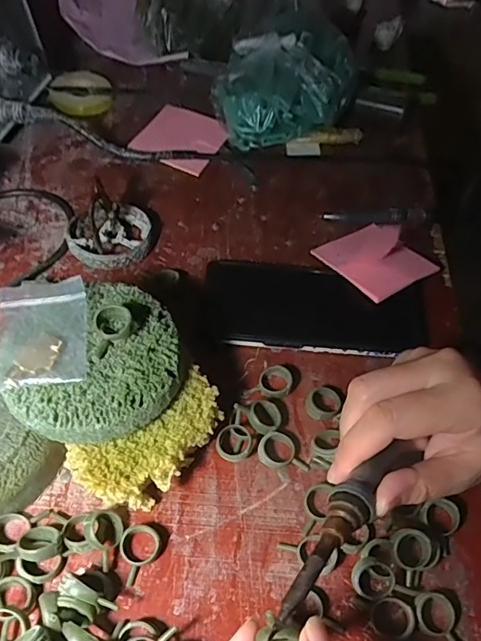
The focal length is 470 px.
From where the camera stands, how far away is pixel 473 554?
26.0 centimetres

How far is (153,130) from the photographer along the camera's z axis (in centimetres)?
53.3

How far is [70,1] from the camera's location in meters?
0.611

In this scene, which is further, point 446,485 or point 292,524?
point 292,524

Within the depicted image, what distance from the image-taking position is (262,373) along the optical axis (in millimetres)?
340

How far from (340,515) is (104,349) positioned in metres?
0.157

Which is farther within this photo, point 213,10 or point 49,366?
point 213,10

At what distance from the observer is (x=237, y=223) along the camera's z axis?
0.456 m

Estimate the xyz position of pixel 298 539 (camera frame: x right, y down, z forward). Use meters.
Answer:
(0.035, 0.132, 0.262)

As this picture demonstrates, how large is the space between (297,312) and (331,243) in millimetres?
85

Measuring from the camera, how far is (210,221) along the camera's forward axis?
454 mm

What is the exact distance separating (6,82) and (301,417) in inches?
16.09

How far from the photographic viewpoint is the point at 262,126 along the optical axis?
1.686 feet

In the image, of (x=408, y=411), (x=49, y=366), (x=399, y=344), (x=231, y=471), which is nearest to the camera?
(x=408, y=411)

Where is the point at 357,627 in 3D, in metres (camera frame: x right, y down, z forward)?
(0.066, 0.171, 0.228)

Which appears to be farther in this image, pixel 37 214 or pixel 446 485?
pixel 37 214

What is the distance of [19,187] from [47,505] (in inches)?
12.06

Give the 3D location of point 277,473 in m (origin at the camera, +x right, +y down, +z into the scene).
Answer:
(0.025, 0.100, 0.292)

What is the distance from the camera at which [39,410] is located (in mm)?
252

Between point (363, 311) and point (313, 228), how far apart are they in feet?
0.368

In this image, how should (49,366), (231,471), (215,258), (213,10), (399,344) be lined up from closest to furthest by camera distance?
1. (49,366)
2. (231,471)
3. (399,344)
4. (215,258)
5. (213,10)

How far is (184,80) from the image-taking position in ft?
1.983

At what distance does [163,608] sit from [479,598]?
0.184 meters
